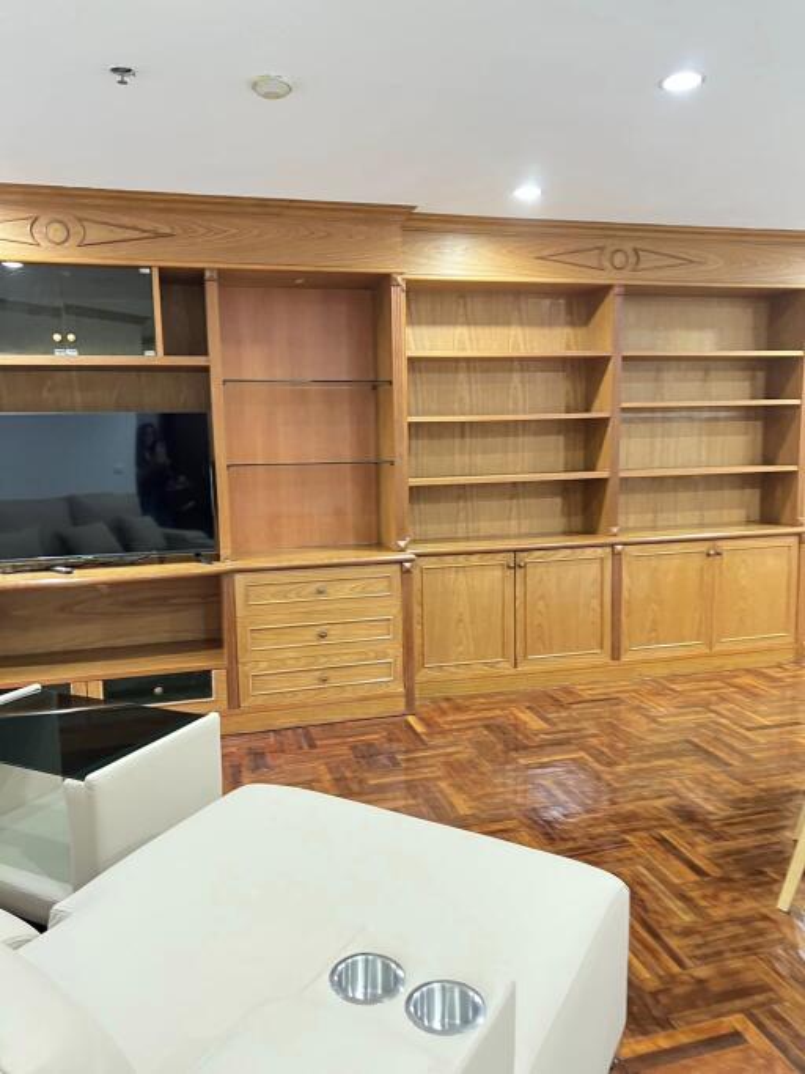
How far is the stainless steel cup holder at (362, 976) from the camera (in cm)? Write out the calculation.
Opposite edges: (328, 978), (405, 978)
Actual size ~ 10.4 cm
Size in pixels = 405 - 328 = 77 px
Focal length ~ 790 px
Distance from the camera = focal length * actual size / size in pixels = 790 * 10.4 / 77 = 106.7 cm
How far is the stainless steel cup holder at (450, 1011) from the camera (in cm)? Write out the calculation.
Opposite edges: (405, 1007), (485, 1007)
Actual size ~ 10.2 cm
Size in pixels = 485 - 405 = 80 px
Distance from the camera = focal length * actual size / size in pixels = 790 * 10.2 / 80 = 100.7 cm
